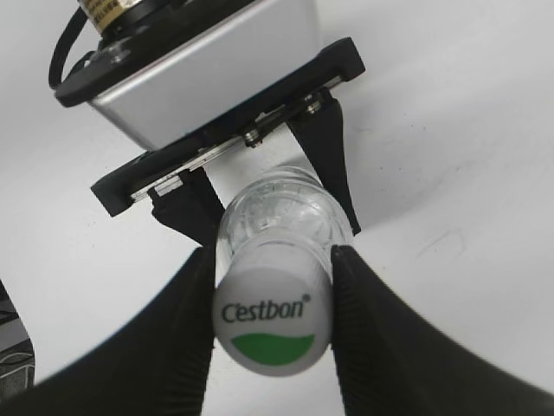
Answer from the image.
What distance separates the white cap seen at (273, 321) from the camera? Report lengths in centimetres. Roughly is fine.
10 centimetres
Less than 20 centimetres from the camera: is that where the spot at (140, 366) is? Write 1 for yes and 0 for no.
1
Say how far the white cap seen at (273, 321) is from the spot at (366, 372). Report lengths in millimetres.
27 millimetres
